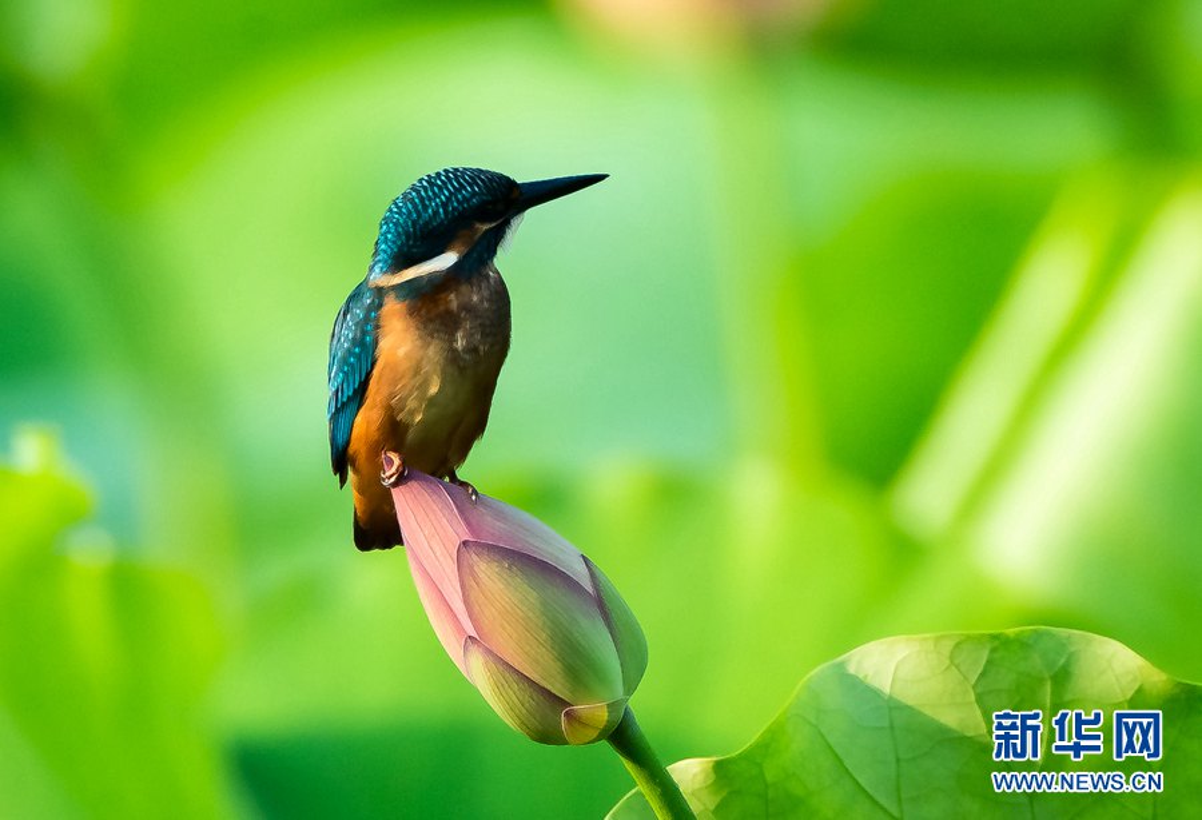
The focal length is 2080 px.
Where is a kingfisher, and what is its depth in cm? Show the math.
Position in the image: (425, 337)
Edge pixels: (355, 545), (484, 171)
Span in pixels = sqrt((484 - 355)^2 + (545 - 171)^2) = 396 px
Real span ≈ 13.1 cm
Distance from the camera = focal length * real span / span in pixels = 2080 * 13.1 / 396 = 68.8 cm
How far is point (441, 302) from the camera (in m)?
0.679
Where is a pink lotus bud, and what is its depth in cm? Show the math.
Position in the image: (521, 612)
Edge pixels: (404, 481), (617, 721)
Span in pixels = sqrt((617 - 404)^2 + (721 - 481)^2) = 321 px
Real span ≈ 9.7 cm
Distance from the camera = focal length * real span / span in pixels = 2080 * 9.7 / 321 = 62.9 cm
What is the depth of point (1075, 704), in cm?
75.5
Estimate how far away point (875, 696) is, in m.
0.754
